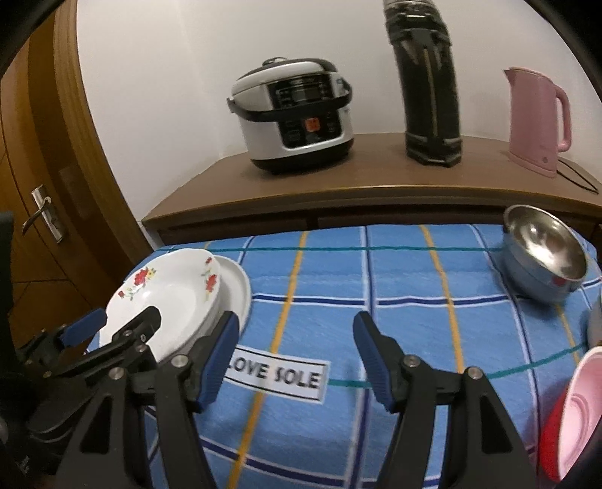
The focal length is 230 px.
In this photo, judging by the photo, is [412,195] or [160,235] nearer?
[412,195]

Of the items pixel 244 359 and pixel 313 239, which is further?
pixel 313 239

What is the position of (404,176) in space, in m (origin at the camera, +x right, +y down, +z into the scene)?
(0.161, -0.117, 0.295)

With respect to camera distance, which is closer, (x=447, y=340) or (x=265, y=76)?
(x=447, y=340)

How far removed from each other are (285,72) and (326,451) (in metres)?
0.437

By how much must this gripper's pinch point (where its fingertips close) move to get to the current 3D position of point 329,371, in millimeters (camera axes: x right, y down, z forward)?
(27, 53, 35)

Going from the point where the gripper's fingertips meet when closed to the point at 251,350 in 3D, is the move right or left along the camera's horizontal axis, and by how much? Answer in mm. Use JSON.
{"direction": "left", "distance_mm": 38}

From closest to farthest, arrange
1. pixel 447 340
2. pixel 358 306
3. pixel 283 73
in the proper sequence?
1. pixel 447 340
2. pixel 358 306
3. pixel 283 73

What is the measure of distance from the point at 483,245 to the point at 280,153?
1.078 ft

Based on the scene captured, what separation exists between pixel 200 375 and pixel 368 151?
1.558ft

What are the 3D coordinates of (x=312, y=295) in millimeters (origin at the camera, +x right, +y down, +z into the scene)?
(19, 38, 226)

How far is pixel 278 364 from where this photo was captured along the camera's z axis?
178 mm

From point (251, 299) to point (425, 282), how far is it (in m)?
0.178

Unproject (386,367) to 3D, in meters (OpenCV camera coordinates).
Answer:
(0.034, 0.040, 0.073)

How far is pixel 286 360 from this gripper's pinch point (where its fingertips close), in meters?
0.071

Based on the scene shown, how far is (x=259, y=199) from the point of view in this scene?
337 millimetres

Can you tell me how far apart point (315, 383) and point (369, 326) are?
89 mm

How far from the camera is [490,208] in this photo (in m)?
0.250

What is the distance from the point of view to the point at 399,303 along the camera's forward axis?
0.634 feet

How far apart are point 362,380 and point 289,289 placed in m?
0.121

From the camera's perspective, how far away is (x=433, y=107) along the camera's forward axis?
245 millimetres

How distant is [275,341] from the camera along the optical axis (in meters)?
0.195

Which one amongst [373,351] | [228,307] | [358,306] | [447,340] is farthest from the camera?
[228,307]

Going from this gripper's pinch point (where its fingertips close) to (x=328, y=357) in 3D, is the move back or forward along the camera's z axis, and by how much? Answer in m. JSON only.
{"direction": "forward", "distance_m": 0.044}

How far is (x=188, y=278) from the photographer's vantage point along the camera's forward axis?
0.863 feet

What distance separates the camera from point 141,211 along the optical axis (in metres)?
0.425

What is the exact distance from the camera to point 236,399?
0.157 m
